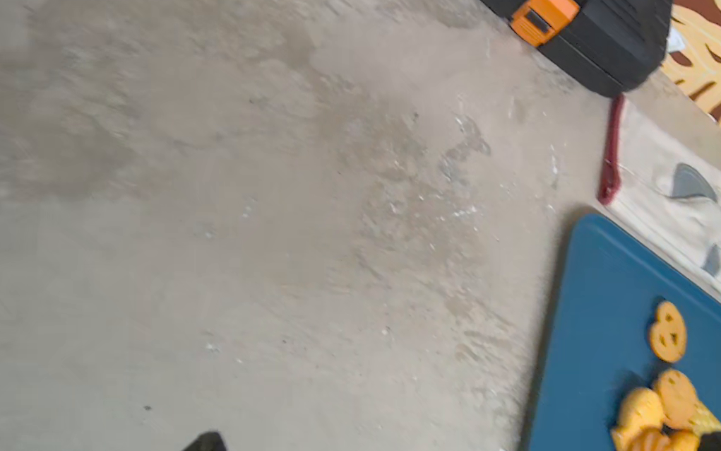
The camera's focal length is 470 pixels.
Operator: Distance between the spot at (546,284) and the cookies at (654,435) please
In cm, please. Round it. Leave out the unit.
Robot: 12
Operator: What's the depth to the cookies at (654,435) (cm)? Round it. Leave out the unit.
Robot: 31
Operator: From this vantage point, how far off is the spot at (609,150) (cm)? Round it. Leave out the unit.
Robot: 40
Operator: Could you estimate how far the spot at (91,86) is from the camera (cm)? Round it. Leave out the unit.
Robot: 27
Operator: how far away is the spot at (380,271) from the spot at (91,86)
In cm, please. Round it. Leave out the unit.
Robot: 18
